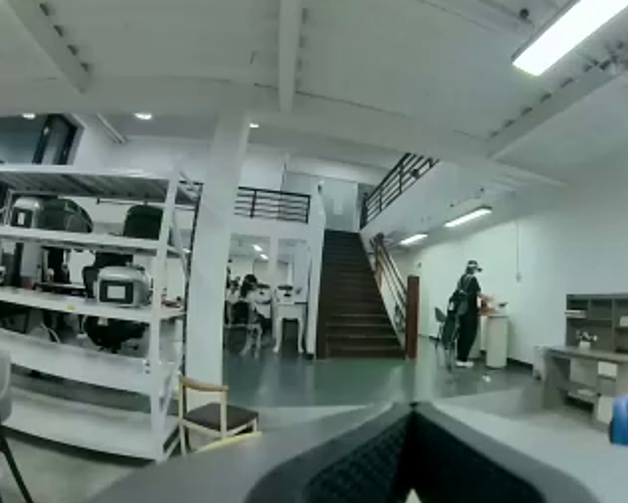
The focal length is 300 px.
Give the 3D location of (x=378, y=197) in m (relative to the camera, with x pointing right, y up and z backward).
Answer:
(1.227, 1.064, -5.734)

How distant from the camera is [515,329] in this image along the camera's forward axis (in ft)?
10.789

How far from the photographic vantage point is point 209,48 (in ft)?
6.678

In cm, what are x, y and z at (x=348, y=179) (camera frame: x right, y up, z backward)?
(69.9, 153.2, -632.5)

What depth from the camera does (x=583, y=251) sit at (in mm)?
2330

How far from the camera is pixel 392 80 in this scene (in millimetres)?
2075

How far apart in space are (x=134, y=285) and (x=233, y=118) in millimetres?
1424

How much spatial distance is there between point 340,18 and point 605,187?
2965 millimetres

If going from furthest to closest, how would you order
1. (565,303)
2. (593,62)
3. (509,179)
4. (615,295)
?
(509,179) > (565,303) > (615,295) > (593,62)

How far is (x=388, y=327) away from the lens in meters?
4.503

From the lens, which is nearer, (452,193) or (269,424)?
(269,424)

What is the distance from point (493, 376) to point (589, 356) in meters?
1.158

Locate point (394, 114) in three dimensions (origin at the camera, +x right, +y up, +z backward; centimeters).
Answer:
(66.9, 125.0, -250.4)

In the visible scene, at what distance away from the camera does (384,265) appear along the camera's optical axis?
4997 millimetres

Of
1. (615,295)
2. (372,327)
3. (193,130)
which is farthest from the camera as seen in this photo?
(193,130)

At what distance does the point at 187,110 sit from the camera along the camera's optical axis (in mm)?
2430

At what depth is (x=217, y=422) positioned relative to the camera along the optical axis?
1.656m

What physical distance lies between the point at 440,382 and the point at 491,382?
0.573 meters

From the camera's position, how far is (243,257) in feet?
22.254

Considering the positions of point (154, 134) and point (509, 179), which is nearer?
point (509, 179)

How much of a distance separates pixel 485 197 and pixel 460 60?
288.1 centimetres

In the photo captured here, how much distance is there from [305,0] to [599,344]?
3.753m

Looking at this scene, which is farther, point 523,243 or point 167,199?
point 523,243
